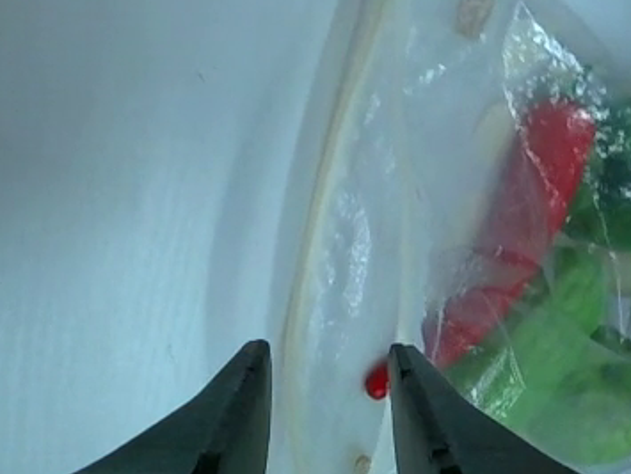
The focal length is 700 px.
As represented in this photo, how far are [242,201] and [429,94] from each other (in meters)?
0.094

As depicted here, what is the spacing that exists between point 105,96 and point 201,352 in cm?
9.1

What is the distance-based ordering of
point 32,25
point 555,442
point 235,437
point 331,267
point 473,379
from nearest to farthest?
point 235,437, point 32,25, point 331,267, point 473,379, point 555,442

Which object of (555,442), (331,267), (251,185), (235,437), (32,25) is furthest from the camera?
(555,442)

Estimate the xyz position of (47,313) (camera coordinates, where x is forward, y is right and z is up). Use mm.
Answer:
(200, -77, -22)

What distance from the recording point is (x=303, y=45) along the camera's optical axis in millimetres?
234

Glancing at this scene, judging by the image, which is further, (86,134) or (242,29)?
(242,29)

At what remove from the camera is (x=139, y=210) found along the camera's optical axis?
0.691ft

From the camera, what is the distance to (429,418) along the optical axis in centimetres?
10.1

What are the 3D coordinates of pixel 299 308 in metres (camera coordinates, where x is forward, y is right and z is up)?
(0.263, -0.006, -0.027)

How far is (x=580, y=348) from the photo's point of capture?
334 millimetres

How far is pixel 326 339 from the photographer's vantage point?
10.88 inches

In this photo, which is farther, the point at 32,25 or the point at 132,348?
the point at 132,348

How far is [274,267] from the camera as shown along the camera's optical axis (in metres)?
0.250

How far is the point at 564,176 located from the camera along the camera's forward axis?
1.087 ft

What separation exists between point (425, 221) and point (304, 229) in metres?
0.066

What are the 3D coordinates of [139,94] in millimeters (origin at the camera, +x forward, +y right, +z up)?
(202, -50, 40)

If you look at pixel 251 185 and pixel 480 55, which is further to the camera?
pixel 480 55

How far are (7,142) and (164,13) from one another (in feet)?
0.186

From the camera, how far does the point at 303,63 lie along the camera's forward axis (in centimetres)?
23.6

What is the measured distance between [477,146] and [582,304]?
0.323ft

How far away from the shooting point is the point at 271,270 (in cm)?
24.9

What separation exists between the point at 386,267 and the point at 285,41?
0.342 ft
